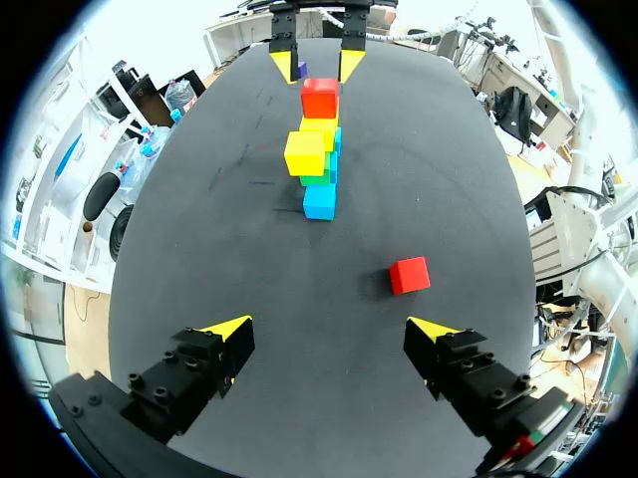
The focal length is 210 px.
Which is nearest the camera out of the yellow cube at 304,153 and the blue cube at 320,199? The yellow cube is nearer the lens.
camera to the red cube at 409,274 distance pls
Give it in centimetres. About 18.6 centimetres from the camera.
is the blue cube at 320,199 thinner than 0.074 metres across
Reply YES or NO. YES
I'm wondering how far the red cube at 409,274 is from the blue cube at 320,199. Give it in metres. My estimate is 0.113 metres.
